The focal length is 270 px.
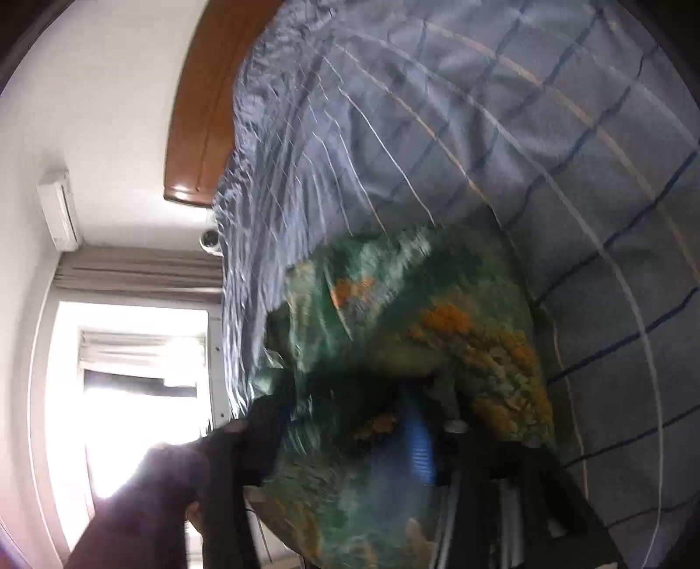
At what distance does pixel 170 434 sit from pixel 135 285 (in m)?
1.700

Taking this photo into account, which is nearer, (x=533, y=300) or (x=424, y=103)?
(x=533, y=300)

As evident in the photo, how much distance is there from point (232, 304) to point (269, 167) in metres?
0.585

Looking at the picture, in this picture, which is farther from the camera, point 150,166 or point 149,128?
point 150,166

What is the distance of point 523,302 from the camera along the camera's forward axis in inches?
4.21

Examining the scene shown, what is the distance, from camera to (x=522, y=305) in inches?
4.17

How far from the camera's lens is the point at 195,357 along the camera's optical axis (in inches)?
109.19

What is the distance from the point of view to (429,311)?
5.12 inches

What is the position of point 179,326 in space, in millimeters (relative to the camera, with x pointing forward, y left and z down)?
(2602, 1816, 277)

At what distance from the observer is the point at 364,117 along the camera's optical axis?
268mm

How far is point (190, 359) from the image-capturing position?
2744 millimetres

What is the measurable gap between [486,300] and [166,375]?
10.973 feet

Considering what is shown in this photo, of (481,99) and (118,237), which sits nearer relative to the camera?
(481,99)

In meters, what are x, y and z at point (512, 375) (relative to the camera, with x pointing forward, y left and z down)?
(0.103, -0.077, 0.034)

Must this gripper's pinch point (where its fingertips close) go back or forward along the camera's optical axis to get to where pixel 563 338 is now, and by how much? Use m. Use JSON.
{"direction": "back", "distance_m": 0.028}

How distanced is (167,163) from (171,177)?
125 millimetres

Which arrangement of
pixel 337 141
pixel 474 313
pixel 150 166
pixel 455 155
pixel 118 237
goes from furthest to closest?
1. pixel 118 237
2. pixel 150 166
3. pixel 337 141
4. pixel 455 155
5. pixel 474 313

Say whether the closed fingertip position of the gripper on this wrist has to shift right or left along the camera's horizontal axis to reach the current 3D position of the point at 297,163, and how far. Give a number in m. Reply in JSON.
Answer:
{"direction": "left", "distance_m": 0.094}

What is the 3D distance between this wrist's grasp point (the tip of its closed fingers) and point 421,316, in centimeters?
4.8

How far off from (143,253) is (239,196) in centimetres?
179.3

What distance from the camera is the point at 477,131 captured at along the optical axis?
0.144 meters

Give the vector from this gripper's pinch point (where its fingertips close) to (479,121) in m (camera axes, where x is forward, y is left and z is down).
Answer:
(0.011, -0.094, -0.162)

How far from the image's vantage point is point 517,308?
4.14 inches

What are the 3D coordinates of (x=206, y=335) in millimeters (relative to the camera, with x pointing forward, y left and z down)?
(2279, 1270, 314)

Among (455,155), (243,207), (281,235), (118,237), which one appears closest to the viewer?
(455,155)

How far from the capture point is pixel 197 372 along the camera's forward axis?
8.972 ft

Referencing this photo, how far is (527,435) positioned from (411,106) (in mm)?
267
